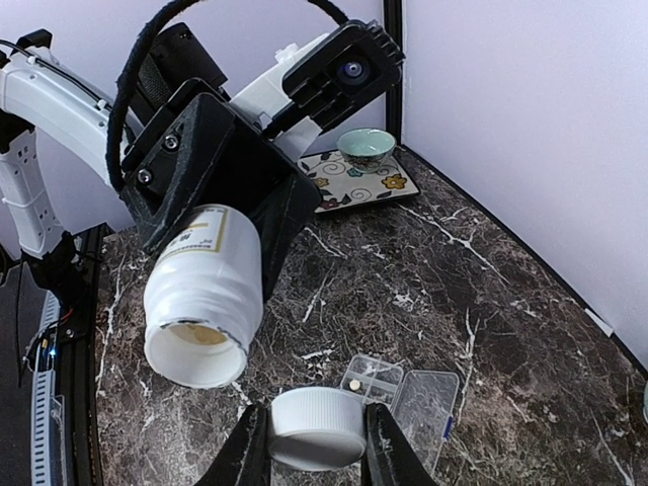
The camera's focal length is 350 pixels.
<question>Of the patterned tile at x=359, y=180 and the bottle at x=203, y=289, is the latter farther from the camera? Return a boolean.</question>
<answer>False</answer>
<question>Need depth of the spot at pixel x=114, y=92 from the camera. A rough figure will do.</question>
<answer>53 centimetres.</answer>
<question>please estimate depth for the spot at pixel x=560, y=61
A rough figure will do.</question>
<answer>35 centimetres.</answer>
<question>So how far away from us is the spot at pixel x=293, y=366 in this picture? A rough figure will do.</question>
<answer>42 centimetres.</answer>
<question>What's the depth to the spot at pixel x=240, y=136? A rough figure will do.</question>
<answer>16 centimetres.</answer>
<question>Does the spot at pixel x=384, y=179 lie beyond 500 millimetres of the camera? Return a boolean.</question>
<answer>True</answer>
